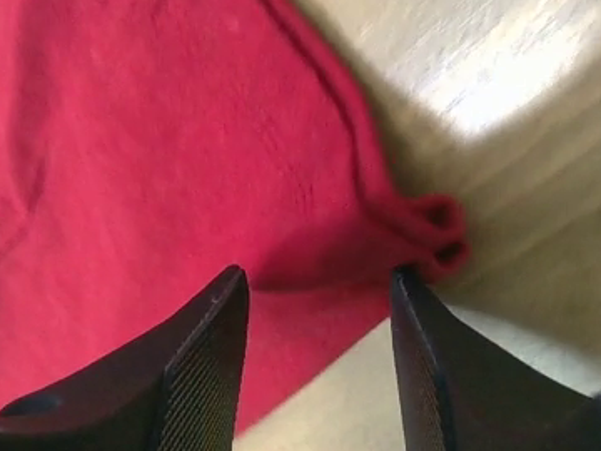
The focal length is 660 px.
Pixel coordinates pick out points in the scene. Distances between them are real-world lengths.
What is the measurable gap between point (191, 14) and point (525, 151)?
3.36 inches

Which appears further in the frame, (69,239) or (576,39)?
(69,239)

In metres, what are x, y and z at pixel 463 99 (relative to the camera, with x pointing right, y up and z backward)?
(0.032, 0.025, -0.125)

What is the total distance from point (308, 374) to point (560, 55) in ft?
0.360

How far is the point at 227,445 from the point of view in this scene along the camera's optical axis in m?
0.125

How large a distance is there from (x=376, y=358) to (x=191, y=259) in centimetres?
6.0

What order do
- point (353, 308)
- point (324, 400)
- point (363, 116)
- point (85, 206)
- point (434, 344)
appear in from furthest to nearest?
point (85, 206)
point (324, 400)
point (353, 308)
point (363, 116)
point (434, 344)

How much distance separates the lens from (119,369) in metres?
0.092

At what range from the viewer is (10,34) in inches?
7.86

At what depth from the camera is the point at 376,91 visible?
137mm

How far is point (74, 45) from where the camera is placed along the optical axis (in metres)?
0.186

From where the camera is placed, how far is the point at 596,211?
4.59 inches

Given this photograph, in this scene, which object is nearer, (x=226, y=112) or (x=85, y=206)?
(x=226, y=112)

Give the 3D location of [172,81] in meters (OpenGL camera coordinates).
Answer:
(-0.032, 0.037, -0.168)

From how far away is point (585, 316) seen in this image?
12.6 cm

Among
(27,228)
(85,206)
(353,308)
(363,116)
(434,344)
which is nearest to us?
(434,344)

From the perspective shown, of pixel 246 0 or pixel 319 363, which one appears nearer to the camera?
pixel 246 0

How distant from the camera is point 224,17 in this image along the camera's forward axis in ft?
0.497

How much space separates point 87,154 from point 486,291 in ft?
0.414

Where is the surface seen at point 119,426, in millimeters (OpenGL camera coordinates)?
(-18, -21, -69)

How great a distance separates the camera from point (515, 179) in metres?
0.124

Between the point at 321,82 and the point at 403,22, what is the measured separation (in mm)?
24
